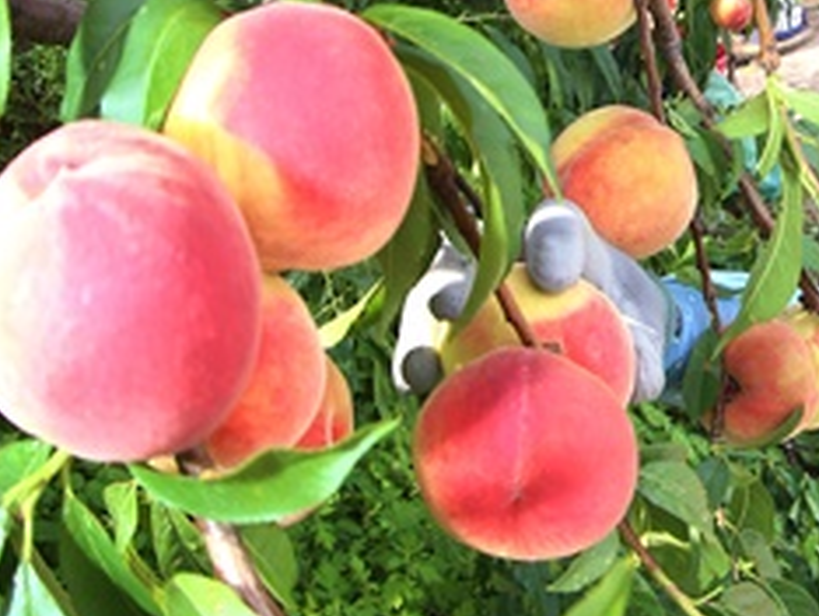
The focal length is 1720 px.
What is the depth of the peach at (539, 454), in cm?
62.9
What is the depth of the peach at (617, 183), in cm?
88.8
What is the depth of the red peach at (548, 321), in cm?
77.6
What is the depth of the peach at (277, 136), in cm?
50.2
